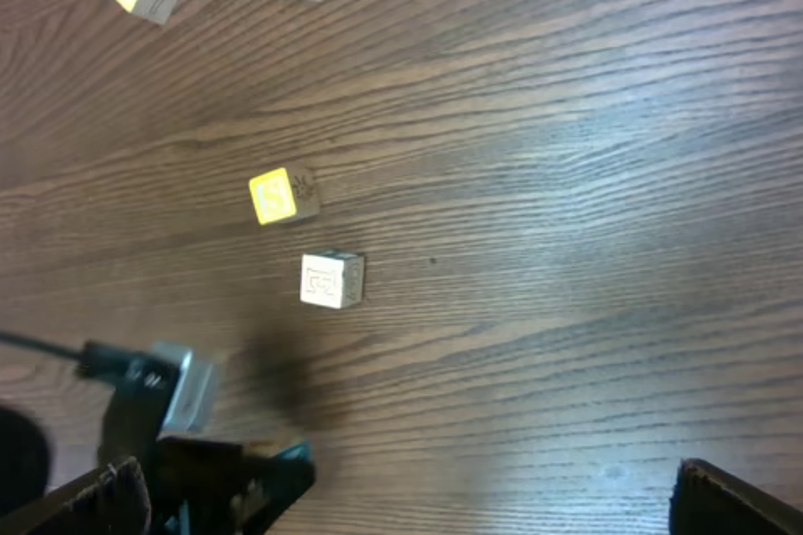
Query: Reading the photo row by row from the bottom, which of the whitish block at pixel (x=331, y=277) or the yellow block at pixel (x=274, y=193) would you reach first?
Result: the whitish block
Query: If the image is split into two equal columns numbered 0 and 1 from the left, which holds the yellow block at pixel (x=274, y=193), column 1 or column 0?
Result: column 0
